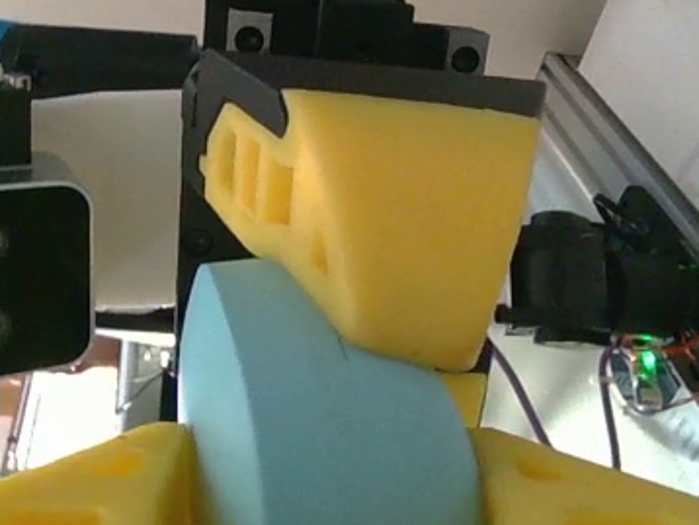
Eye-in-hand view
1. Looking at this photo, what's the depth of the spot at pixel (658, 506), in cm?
7.4 centimeters
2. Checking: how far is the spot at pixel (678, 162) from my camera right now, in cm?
58.2 centimeters
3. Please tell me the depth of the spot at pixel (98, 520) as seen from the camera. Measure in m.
0.069 meters
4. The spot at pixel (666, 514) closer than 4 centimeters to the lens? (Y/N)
N
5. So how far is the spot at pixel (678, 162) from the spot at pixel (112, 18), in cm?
50.0 centimeters
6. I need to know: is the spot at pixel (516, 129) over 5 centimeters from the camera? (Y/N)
Y
